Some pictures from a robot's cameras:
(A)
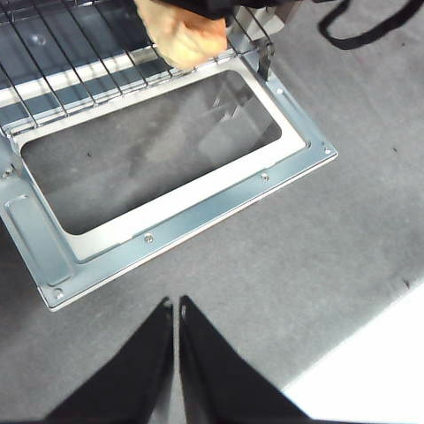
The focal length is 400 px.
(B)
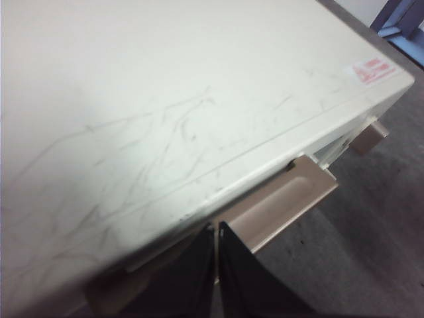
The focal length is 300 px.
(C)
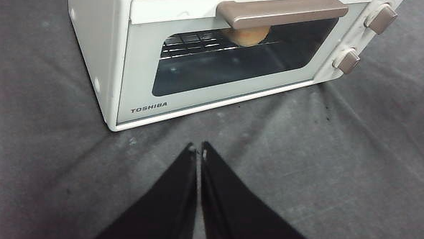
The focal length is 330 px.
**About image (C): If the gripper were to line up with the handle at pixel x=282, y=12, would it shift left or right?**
right

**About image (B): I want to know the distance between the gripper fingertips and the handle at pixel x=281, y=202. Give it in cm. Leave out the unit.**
4.1

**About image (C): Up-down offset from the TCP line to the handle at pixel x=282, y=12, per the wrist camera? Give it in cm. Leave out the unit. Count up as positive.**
2.3

